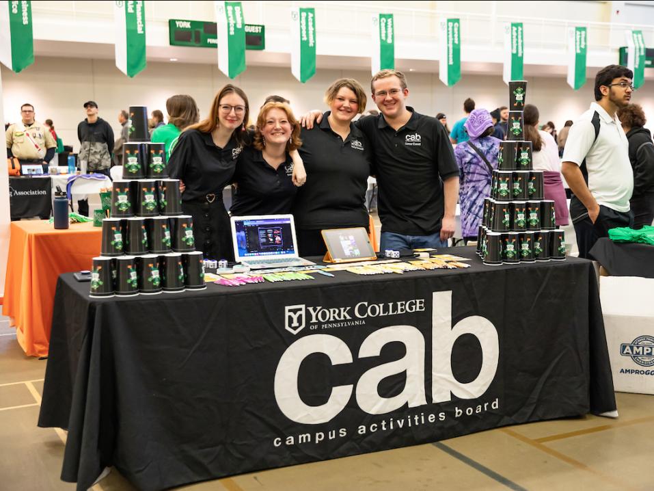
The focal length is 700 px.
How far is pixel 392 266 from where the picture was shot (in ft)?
9.80

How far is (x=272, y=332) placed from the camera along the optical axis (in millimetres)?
2598

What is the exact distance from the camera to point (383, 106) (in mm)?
3525

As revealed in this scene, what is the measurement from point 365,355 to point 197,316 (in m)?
0.71

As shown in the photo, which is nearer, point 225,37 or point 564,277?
point 564,277

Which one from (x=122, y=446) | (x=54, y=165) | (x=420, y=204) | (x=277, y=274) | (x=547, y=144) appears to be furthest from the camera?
(x=54, y=165)

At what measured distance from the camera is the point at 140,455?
2.39m

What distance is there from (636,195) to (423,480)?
2.66 meters

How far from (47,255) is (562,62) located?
55.0ft

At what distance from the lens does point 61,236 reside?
4.24m

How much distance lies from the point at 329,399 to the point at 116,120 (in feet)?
47.4

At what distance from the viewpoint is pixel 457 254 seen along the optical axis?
334cm

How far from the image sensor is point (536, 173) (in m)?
3.15

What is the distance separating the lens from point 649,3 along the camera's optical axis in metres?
21.5

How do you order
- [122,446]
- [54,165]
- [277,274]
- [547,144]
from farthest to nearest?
[54,165], [547,144], [277,274], [122,446]

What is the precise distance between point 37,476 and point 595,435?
7.46ft

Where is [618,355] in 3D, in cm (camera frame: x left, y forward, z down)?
(-150, 359, 57)

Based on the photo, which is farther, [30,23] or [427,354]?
[30,23]

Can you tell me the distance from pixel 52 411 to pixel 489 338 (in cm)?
182

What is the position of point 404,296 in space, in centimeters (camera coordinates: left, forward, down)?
(-31, 281, 20)

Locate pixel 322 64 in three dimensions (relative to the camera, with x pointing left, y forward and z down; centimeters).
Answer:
(10, 1688, -436)

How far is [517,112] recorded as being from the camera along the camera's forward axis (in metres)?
3.18
